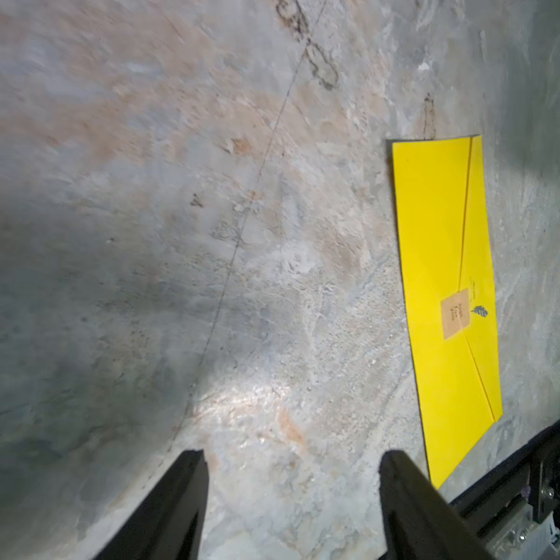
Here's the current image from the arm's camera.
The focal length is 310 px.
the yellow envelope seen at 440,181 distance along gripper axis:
15.2 centimetres
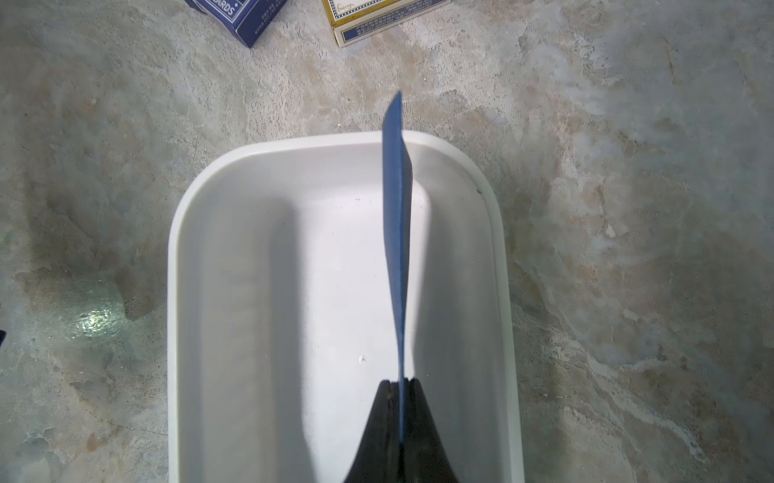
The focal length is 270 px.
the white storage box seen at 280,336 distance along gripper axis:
8.0 centimetres
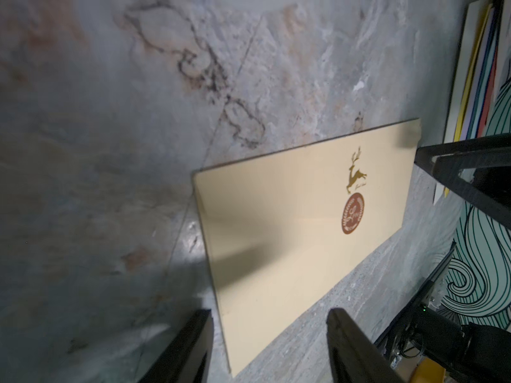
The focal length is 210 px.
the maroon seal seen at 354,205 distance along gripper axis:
8.1 centimetres
